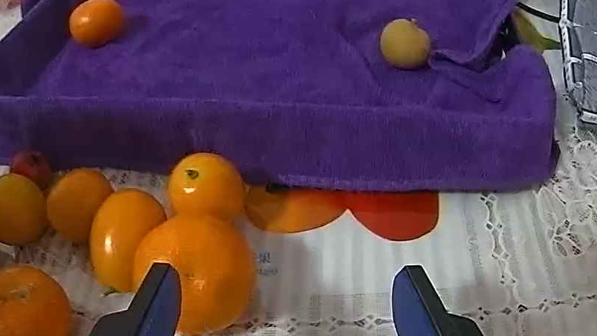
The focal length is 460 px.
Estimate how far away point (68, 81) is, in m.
0.28
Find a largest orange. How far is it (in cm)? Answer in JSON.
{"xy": [203, 269], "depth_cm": 14.2}
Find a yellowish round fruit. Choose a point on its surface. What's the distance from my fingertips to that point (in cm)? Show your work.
Where the fingertips would meet: at (289, 282), depth ≈ 12.9 cm
Yellowish round fruit: at (405, 42), depth ≈ 23.3 cm
Ahead = object depth - fingertip depth = 23.3 - 12.9 = 10.4 cm
Right of the fingertips ≈ 6.3 cm
Down from the fingertips ≈ -9.7 cm
Distance = √(ahead² + right² + down²) = √(10.4² + 6.3² + (-9.7)²) = 15.6 cm
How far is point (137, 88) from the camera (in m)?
0.26
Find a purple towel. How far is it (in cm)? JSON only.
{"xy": [247, 68], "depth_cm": 26.2}
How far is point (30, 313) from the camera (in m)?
0.14
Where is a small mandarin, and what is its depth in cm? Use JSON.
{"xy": [96, 21], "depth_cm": 29.2}
